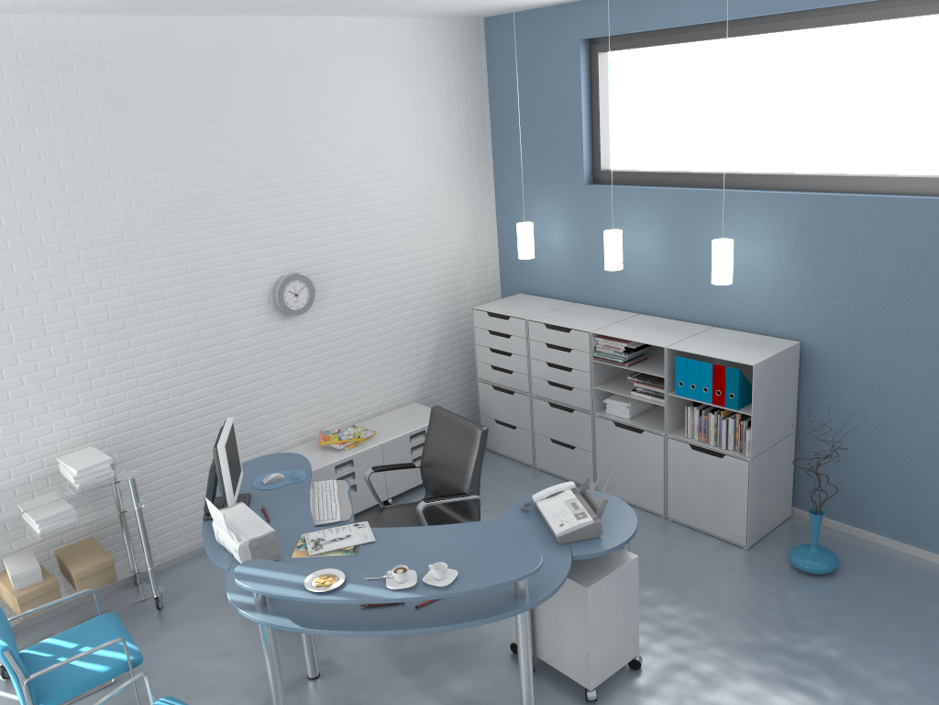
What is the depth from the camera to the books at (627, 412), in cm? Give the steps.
Edges: (606, 412), (651, 408)
Physical size across the line of sight ≈ 30.6 cm
Apparent size = sqrt((651 - 606)^2 + (412 - 408)^2) = 45 px
Focal length ≈ 810 px
Distance = focal length * physical size / apparent size = 810 * 30.6 / 45 = 550.8 cm
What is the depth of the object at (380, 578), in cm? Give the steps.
Edges: (365, 580), (392, 574)
Physical size across the line of sight ≈ 11.0 cm
Apparent size = sqrt((392 - 365)^2 + (580 - 574)^2) = 28 px
Distance = focal length * physical size / apparent size = 810 * 11.0 / 28 = 318.2 cm
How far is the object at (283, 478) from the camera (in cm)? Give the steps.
Edges: (253, 485), (305, 472)
Physical size across the line of sight ≈ 29.1 cm
Apparent size = sqrt((305 - 253)^2 + (485 - 472)^2) = 54 px
Distance = focal length * physical size / apparent size = 810 * 29.1 / 54 = 436.5 cm
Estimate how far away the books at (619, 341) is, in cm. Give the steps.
Edges: (595, 341), (643, 342)
Physical size across the line of sight ≈ 30.9 cm
Apparent size = sqrt((643 - 595)^2 + (342 - 341)^2) = 48 px
Distance = focal length * physical size / apparent size = 810 * 30.9 / 48 = 521.4 cm
